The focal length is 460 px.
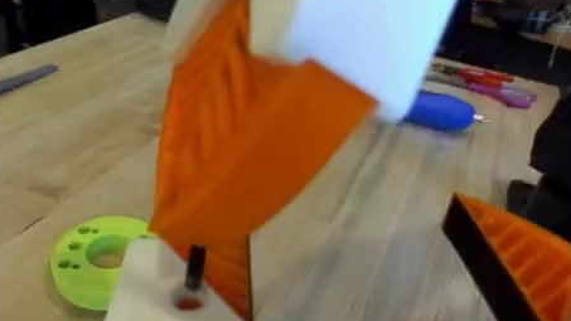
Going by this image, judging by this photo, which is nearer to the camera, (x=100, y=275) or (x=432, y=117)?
(x=100, y=275)

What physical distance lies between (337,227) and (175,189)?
0.33 meters

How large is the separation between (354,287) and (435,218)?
0.474 feet

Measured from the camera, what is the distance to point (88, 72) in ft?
2.13

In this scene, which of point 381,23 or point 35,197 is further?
point 35,197

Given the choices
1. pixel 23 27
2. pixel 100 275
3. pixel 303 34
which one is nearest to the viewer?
pixel 303 34

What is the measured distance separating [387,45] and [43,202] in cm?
39.8

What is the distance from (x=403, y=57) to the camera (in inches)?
4.16

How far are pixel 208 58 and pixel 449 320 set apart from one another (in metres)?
0.32

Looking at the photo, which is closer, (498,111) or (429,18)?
(429,18)

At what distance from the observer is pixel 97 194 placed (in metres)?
0.43

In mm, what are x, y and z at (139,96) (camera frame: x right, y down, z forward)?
(-199, -88, 613)

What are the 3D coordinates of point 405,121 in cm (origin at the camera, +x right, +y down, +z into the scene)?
(16.6, -5.4, 66.7)

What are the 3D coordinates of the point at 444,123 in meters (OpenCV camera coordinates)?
(0.212, -0.048, 0.645)

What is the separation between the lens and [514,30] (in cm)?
184.7

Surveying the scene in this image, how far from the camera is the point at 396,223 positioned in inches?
18.39

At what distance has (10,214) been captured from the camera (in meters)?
0.39

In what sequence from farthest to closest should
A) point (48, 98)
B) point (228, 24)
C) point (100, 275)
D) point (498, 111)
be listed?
1. point (498, 111)
2. point (48, 98)
3. point (100, 275)
4. point (228, 24)

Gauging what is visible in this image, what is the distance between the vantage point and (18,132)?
1.624 feet

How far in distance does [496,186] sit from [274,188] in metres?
0.50

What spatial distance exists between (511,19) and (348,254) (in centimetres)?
173.6

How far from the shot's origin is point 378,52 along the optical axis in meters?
0.10

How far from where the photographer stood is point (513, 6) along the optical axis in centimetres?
183.8
